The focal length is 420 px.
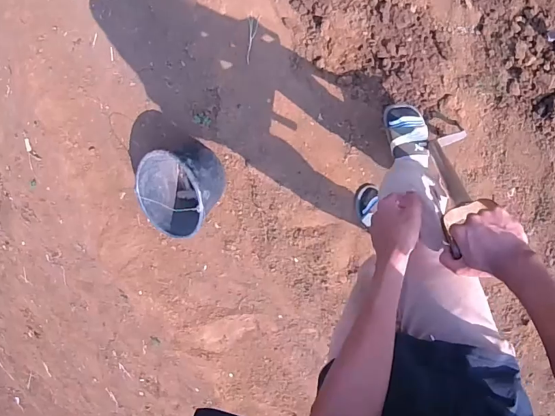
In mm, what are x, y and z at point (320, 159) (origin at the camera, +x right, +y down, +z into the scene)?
(134, -154, 1316)

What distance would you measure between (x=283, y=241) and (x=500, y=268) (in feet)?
3.52

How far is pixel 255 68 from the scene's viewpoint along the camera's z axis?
1265 mm

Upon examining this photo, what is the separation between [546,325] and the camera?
0.37 metres

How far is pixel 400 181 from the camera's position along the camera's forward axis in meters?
0.65

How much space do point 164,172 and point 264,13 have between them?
2.335ft

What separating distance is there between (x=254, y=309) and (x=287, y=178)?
0.73 meters

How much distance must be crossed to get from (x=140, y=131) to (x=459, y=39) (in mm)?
1247

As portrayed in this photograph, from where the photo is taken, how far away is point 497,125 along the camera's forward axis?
3.777ft

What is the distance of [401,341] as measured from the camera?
52.9 cm

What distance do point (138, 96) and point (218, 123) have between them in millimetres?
445

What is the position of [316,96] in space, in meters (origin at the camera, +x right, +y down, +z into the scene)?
(0.115, -0.346, 1.271)

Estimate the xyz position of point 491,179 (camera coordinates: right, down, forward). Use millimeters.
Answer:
(674, -87, 1201)

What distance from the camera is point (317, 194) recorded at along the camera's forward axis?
1349mm

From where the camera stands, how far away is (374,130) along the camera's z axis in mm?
1250

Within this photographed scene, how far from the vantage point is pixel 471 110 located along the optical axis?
114.7 centimetres

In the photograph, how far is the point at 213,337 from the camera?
1.84 meters

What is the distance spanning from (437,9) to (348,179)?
600mm
